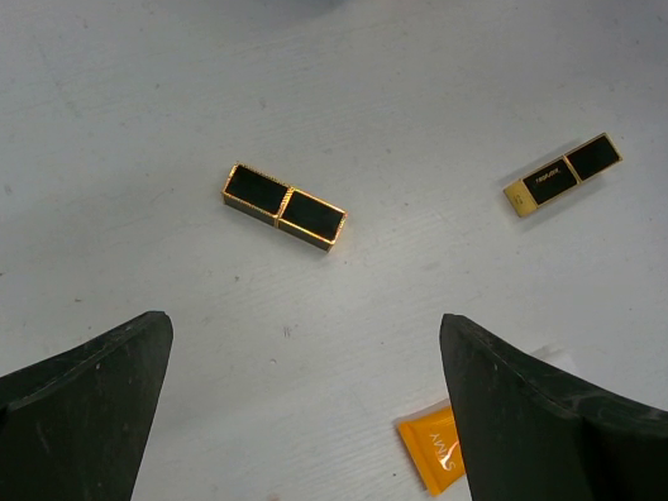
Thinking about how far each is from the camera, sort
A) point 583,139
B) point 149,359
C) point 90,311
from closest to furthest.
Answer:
point 149,359, point 90,311, point 583,139

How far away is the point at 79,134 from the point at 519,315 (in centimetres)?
30.7

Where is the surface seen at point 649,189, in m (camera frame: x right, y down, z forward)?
(0.227, -0.044, 0.361)

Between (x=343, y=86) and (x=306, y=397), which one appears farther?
(x=343, y=86)

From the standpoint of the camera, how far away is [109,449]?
0.350ft

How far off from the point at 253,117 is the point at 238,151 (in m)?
0.03

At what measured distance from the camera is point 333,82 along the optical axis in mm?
344

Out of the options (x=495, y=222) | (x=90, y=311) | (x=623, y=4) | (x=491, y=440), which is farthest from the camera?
(x=623, y=4)

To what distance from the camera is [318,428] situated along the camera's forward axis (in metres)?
0.29

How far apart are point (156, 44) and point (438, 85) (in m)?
0.20

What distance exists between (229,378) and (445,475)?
140 mm

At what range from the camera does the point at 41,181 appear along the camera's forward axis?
303 mm

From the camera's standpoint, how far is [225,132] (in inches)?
12.83

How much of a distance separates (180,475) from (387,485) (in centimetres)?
12.3

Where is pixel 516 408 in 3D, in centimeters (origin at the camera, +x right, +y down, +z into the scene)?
(3.4, 3.0, 9.3)

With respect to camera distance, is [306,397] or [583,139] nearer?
[306,397]

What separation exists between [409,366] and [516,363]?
215 millimetres

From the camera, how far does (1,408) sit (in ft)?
0.25

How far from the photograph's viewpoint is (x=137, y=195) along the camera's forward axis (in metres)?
0.31

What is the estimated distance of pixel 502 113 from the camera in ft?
1.17

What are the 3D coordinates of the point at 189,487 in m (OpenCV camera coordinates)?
(-0.084, 0.137, 0.278)

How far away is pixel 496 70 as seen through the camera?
0.36 metres

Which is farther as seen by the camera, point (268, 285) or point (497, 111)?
point (497, 111)
